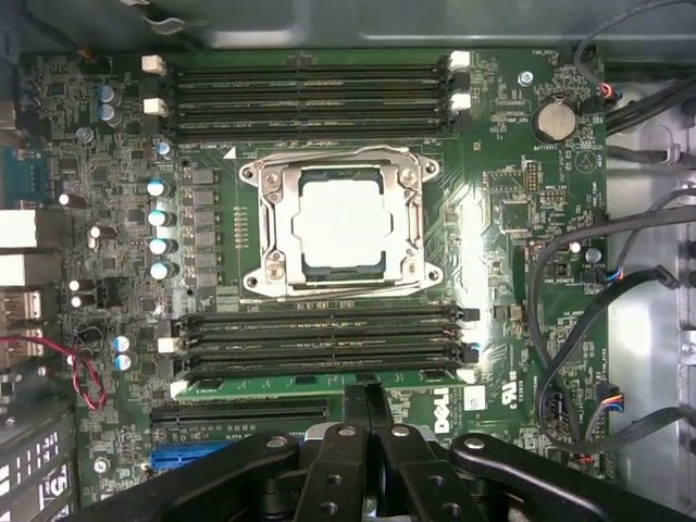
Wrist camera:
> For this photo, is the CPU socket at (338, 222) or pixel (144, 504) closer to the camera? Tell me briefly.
Pixel (144, 504) is closer.
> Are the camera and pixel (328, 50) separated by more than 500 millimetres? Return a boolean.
False
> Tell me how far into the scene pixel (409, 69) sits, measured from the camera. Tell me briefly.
Depth: 218 millimetres.
